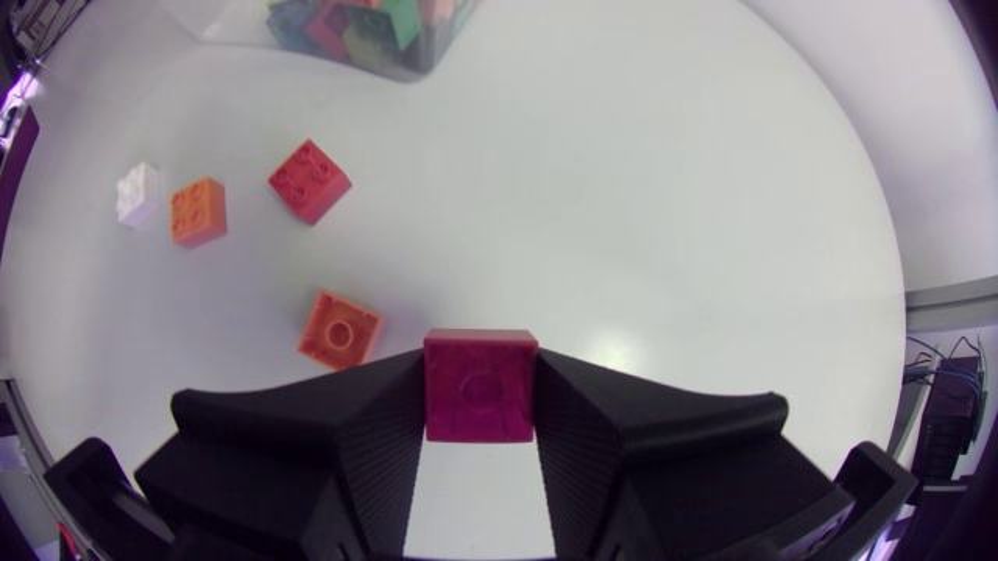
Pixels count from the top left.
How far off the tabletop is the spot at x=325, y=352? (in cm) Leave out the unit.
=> 1.9
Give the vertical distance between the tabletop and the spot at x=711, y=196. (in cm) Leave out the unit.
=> 0.0
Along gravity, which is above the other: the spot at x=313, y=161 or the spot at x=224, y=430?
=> spot at x=224, y=430
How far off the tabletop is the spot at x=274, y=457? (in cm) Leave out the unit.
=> 13.3
